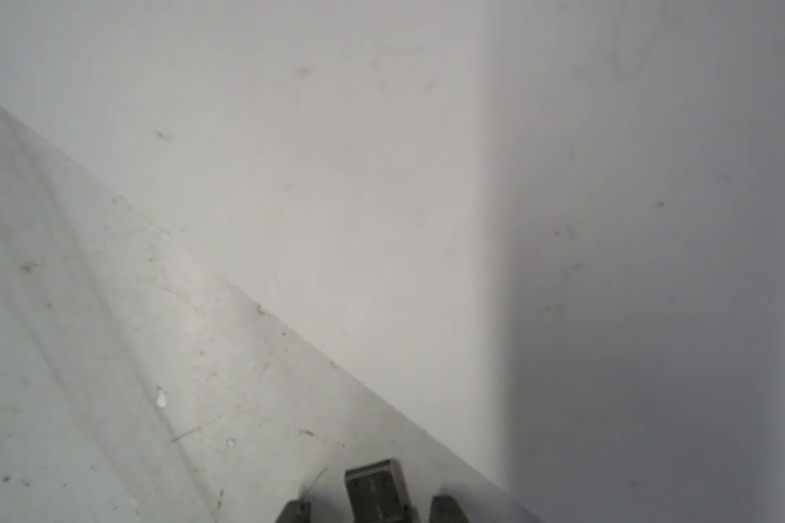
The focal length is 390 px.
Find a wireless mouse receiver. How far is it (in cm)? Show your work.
Position in the image: (381, 508)
Edges: (353, 514), (410, 501)
Size in the image = √((410 - 353)² + (514 - 501)²) = 58 px
True size ≈ 1.5 cm
Distance = focal length × true size / size in the image = 390 × 1.5 / 58 = 10.1 cm
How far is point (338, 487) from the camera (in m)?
0.10
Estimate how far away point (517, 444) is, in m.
0.08
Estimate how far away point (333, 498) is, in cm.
9.8
